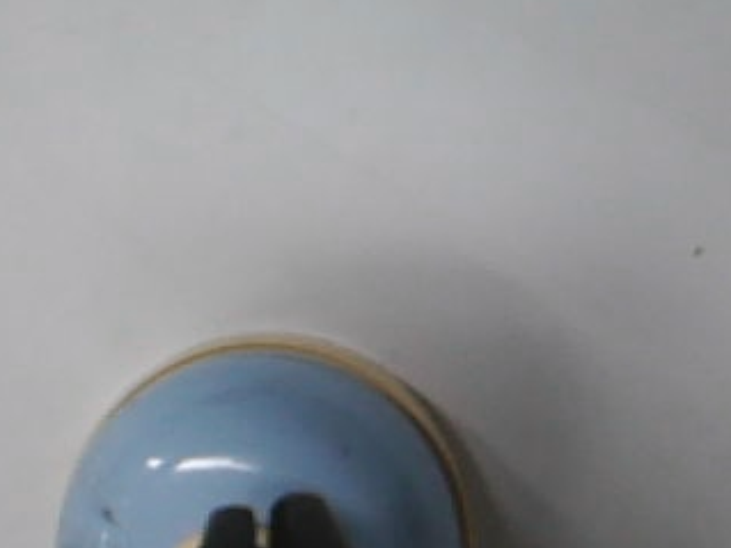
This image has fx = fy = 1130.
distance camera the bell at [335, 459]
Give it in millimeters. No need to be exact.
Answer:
Roughly 148 mm.
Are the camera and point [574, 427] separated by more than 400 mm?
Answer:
no
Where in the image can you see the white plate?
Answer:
The camera can't see the white plate from here.
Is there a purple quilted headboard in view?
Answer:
no
